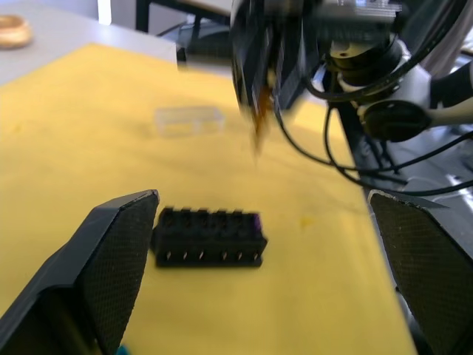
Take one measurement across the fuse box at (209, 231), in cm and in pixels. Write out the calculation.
Actual size ≈ 4.6 cm
Edges: (209, 210), (209, 267)
Size in pixels = 267 - 210 = 57 px
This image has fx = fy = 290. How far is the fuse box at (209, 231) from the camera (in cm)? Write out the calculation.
Depth = focal length * actual size / size in pixels = 290 * 4.6 / 57 = 23.4 cm
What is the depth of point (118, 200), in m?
0.085
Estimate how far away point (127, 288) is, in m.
0.076
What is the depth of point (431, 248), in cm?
7.0
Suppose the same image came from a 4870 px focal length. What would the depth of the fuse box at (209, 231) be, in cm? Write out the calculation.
Depth = focal length * actual size / size in pixels = 4870 * 4.6 / 57 = 393.0 cm
